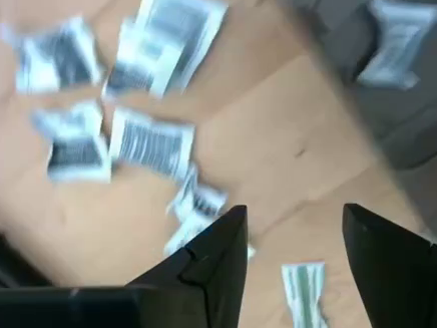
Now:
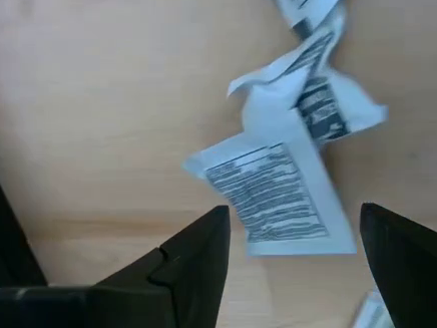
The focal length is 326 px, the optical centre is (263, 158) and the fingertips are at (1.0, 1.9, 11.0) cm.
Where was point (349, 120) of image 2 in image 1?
[214, 207]
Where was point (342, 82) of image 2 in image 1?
[205, 191]
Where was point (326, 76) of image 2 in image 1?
[199, 190]
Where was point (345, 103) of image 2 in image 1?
[210, 200]
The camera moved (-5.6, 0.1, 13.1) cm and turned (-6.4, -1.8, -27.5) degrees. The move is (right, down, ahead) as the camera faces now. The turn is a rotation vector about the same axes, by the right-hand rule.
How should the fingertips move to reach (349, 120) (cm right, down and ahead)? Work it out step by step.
Match in image 1: (214, 207)
Lens distortion: small
Corrected for the turn = (214, 207) rotated by (6.4, 1.8, 27.5) degrees = (216, 146)
Parallax in x = 216 - 349 = -133 px
Pixels from centre = 216 - 263 = -47 px
Depth = (focal length * move right - pixels from centre * move ahead) / parallax = (326 * (-5.6) - (-47) * 13.1) / (-133) = (-1825.6 - (-615.7)) / (-133) = -1209.9 / (-133) = 9.1 cm
Right of the camera = (x - centre x) * depth / focal length = (349 - 263) * 9.1 / 326 = 2.4 cm
Down from the camera = (y - centre y) * depth / focal length = (120 - 158) * 9.1 / 326 = -1.1 cm
Offset = (right, down, depth) - fingertips = (2.4, -1.1, 9.1) - (1.0, 1.9, 11.0) = (1.4, -3.0, -1.9) cm
Between the fingers? no
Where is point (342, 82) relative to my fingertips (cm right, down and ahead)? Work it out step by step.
Match in image 1: (205, 191)
Lens distortion: small
Corrected for the turn = (205, 191) rotated by (6.4, 1.8, 27.5) degrees = (215, 128)
Parallax in x = 215 - 342 = -127 px
Pixels from centre = 215 - 263 = -48 px
Depth = (focal length * move right - pixels from centre * move ahead) / parallax = (326 * (-5.6) - (-48) * 13.1) / (-127) = (-1825.6 - (-628.8)) / (-127) = -1196.8 / (-127) = 9.4 cm
Right of the camera = (x - centre x) * depth / focal length = (342 - 263) * 9.4 / 326 = 2.3 cm
Down from the camera = (y - centre y) * depth / focal length = (82 - 158) * 9.4 / 326 = -2.2 cm
Offset = (right, down, depth) - fingertips = (2.3, -2.2, 9.4) - (1.0, 1.9, 11.0) = (1.3, -4.1, -1.6) cm
Between the fingers? no
